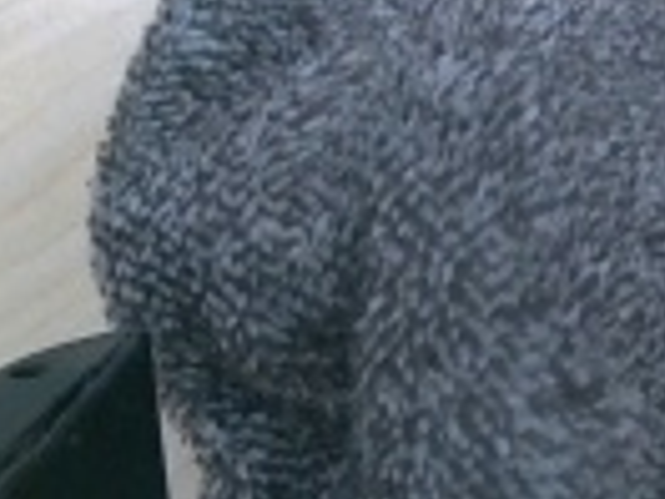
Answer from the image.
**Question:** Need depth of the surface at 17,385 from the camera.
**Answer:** 8.6 centimeters

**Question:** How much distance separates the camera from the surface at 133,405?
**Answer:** 9.2 centimeters

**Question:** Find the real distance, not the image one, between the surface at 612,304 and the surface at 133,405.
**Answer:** 5.4 centimeters

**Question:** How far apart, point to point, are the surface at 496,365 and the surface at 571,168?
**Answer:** 2.6 centimeters

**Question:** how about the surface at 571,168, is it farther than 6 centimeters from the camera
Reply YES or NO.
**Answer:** YES

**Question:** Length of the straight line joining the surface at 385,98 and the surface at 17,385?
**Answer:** 5.9 centimeters

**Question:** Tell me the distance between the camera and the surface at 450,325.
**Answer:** 11.6 centimeters

